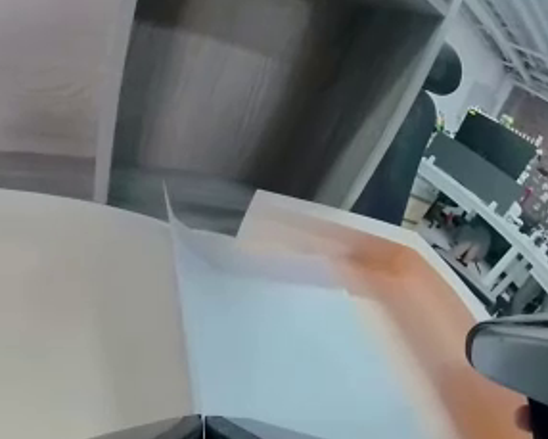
**how far between the point at 8,292 and the point at 317,158
Answer in centimeters.**
35.5

**How far is the point at 8,292 from where the picture was taken in centimeters?**
11.9

**How far off is the point at 433,167 from whoever took this picture in centimeters?**
223.7

**Camera distance of the point at 317,158 in centimeters?**
38.3

**Report the depth value at the point at 273,405. Answer in centimeters.**
15.7

**What distance separates the point at 355,403 from the camera in centimeters?**
18.6

